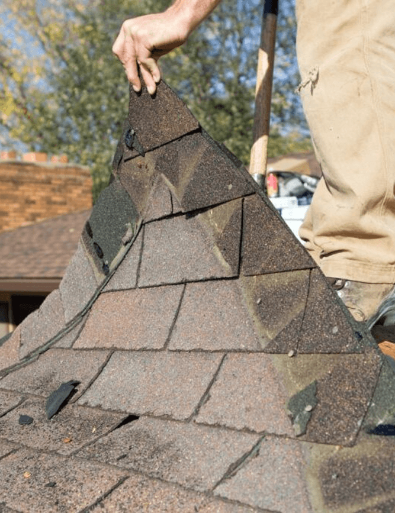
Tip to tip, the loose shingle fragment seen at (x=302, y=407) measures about 0.09 meters.
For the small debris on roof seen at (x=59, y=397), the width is 0.03 meters.
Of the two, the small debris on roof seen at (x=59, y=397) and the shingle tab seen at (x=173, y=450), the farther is the small debris on roof.
